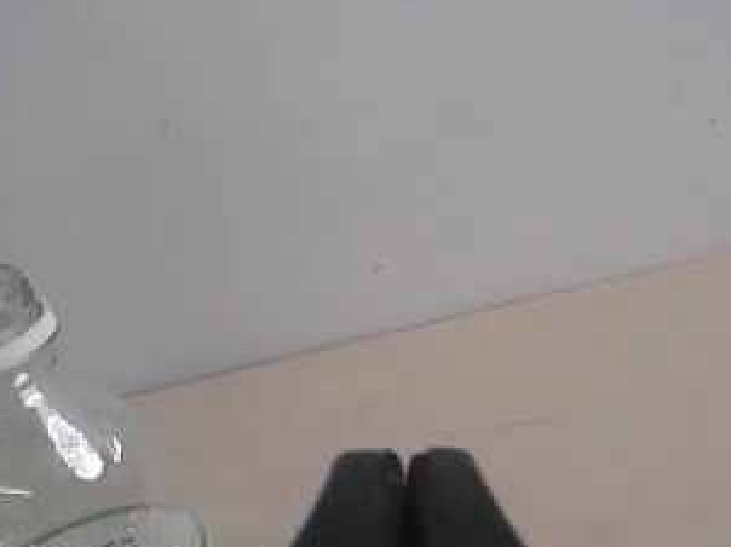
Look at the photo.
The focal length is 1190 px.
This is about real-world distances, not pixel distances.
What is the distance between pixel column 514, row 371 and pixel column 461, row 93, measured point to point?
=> It's about 0.159m.
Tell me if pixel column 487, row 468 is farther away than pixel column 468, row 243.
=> No.
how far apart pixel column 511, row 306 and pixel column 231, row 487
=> Around 0.205m.
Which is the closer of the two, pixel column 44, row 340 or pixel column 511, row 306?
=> Pixel column 44, row 340, I think.
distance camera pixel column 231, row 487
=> 0.630m, roughly.
